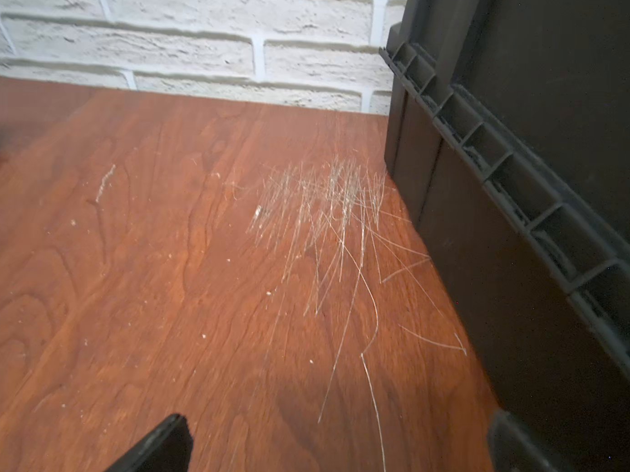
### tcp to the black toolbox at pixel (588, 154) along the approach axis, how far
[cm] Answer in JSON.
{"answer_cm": 4.2}

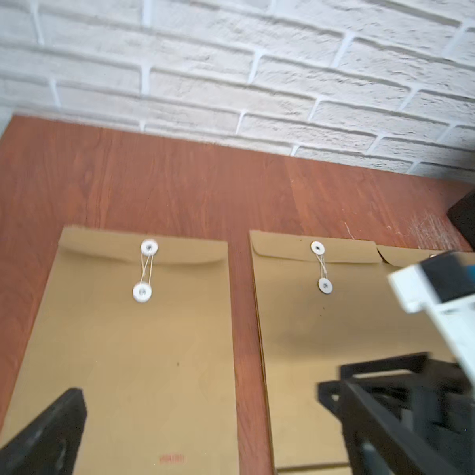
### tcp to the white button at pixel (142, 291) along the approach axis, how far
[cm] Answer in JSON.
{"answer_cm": 22.8}

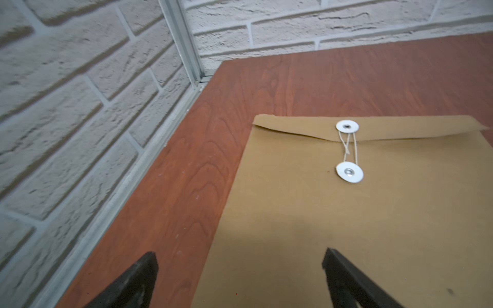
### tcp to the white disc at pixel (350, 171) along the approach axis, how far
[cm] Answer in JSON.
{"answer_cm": 8.9}

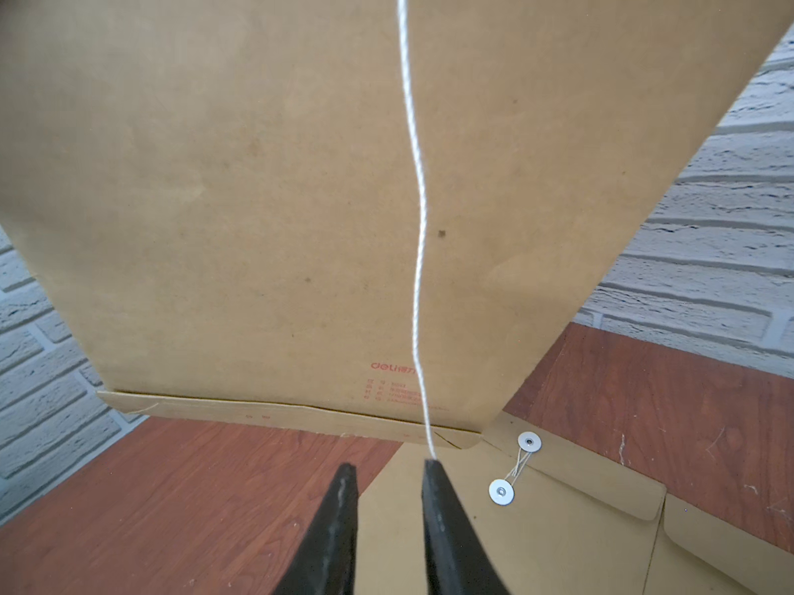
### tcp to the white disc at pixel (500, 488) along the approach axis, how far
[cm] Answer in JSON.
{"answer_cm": 15.8}

